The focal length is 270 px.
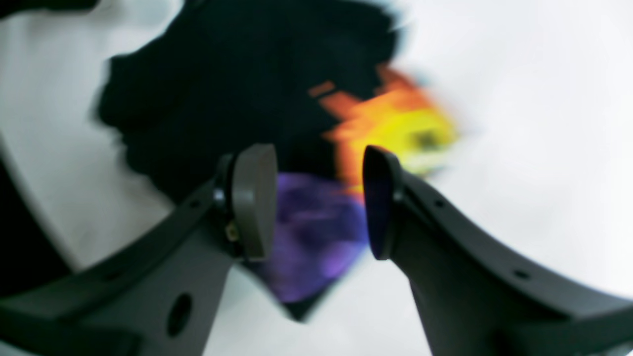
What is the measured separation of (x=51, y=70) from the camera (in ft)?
0.916

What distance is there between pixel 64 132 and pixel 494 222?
39.5 cm

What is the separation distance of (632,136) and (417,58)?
16.9 cm

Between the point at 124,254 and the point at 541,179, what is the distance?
0.838 ft

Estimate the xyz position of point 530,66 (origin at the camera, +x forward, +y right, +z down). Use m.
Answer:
(0.213, 0.170, -0.088)

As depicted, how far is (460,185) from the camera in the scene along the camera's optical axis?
209 millimetres

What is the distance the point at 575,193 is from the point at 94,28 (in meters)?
0.464

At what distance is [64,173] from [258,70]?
0.215 m

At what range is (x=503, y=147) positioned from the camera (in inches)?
8.22

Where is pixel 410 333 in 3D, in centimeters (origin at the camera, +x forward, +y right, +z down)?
(19.4, 6.7, 11.2)

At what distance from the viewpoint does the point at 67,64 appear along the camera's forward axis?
278 millimetres

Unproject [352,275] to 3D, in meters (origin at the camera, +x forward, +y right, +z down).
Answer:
(0.207, 0.027, 0.074)

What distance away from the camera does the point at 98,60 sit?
10.75 inches

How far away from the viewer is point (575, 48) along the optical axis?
210 mm

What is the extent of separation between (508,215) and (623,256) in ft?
0.265

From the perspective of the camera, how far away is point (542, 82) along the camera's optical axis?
210 millimetres

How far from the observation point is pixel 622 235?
0.189 metres

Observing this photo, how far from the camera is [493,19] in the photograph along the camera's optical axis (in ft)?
0.729
